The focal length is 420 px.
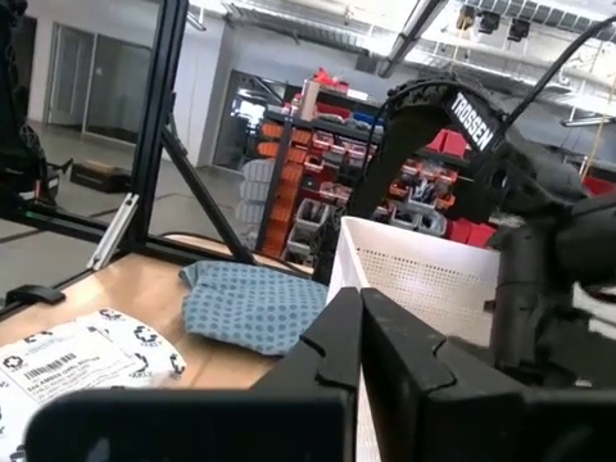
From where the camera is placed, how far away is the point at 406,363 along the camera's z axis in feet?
0.216

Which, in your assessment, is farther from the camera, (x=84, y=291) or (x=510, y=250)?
(x=84, y=291)

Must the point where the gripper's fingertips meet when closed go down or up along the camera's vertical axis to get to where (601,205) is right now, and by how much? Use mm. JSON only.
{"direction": "up", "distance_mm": 37}

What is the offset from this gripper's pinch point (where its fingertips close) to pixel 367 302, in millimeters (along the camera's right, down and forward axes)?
(1, -3, -15)

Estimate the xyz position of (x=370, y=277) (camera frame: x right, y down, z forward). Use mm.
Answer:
(57, 43, 379)

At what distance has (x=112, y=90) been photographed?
15.304ft

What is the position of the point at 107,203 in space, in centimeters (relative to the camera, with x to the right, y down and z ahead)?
(-165.6, -22.7, 345.3)

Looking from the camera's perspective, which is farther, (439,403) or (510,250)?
(510,250)

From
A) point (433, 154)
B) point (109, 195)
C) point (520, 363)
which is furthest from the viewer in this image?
point (109, 195)

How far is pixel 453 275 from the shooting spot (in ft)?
1.252

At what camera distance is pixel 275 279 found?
0.639 metres

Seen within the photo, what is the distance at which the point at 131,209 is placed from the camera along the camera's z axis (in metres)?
0.704

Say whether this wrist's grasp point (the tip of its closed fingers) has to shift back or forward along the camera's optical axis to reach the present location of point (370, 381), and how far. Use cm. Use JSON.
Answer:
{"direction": "back", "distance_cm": 2.1}

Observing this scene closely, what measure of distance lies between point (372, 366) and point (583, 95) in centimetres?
497.0

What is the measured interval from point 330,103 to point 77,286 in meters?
2.679

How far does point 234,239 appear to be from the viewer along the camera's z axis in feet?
2.419

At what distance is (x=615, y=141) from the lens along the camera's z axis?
4.241m

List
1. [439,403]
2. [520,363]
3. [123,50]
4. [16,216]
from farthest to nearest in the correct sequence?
1. [123,50]
2. [16,216]
3. [520,363]
4. [439,403]

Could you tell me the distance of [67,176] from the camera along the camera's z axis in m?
3.649

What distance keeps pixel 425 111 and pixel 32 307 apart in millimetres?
539

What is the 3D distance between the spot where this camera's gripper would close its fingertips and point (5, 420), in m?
0.302

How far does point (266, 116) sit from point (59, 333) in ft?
7.398

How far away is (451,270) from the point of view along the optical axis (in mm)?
381

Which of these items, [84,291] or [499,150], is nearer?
[499,150]

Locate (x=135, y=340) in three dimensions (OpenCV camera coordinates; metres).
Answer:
(-0.170, 0.108, 0.412)

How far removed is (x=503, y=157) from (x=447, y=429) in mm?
349

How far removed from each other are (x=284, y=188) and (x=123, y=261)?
1773mm
